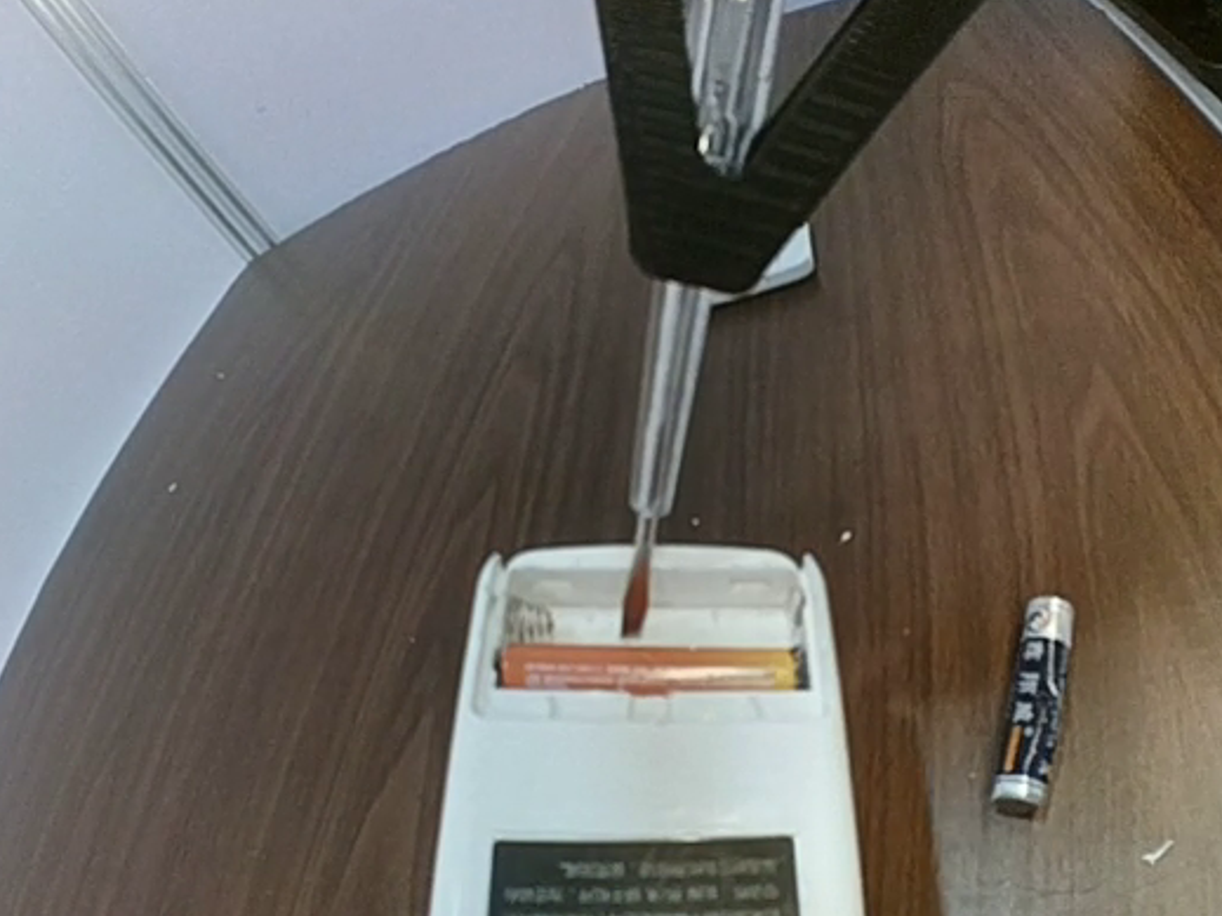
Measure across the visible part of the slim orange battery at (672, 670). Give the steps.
Real size ~ 4.3 cm
Edge pixels: (500, 666), (801, 674)
Apparent size = sqrt((801 - 500)**2 + (674 - 666)**2) = 301 px
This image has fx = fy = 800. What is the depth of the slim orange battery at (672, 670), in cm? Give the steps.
Depth = focal length * real size / apparent size = 800 * 4.3 / 301 = 11.4 cm
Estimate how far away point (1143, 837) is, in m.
0.117
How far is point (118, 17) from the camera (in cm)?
50.6
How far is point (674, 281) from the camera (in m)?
0.094
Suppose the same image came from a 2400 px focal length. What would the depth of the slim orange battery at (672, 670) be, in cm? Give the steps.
Depth = focal length * real size / apparent size = 2400 * 4.3 / 301 = 34.3 cm
